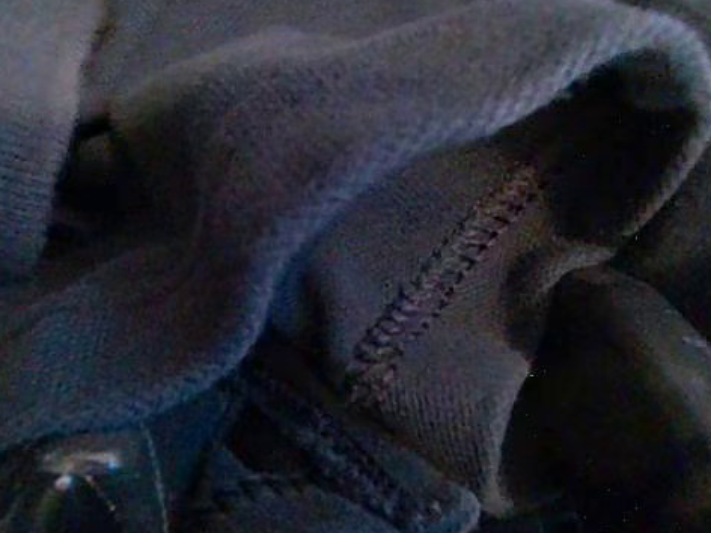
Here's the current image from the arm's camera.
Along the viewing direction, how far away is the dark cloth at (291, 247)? It's roughly 0.061 m from the lens.
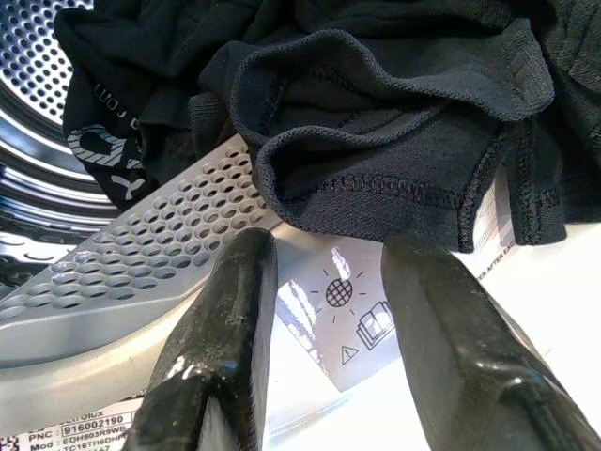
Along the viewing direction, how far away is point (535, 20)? It's roughly 0.123 m from the lens.
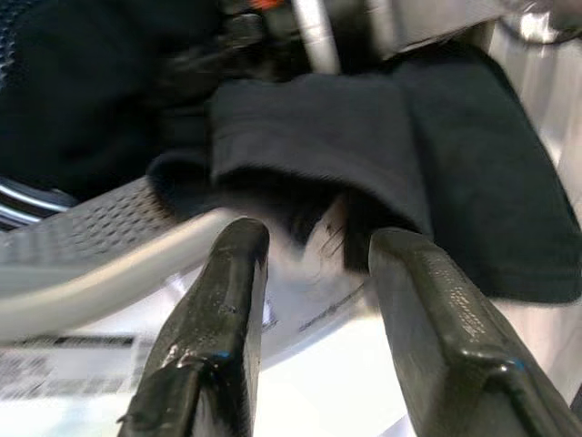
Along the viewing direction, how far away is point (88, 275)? It's roughly 0.154 m from the lens.
